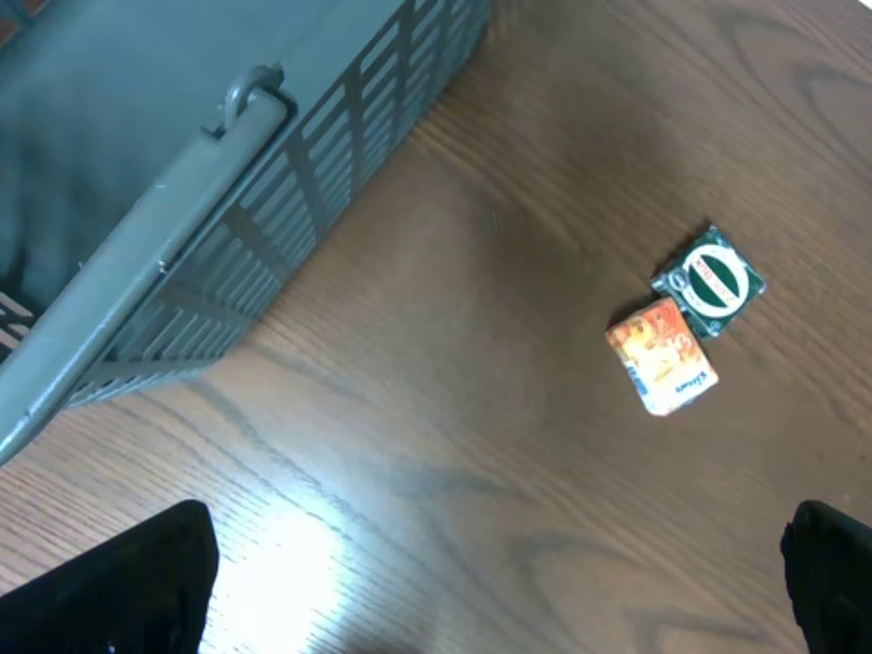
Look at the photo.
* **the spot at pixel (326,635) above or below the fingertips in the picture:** Below.
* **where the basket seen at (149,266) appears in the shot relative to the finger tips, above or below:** Above.
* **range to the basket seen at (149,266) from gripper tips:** 128 millimeters.
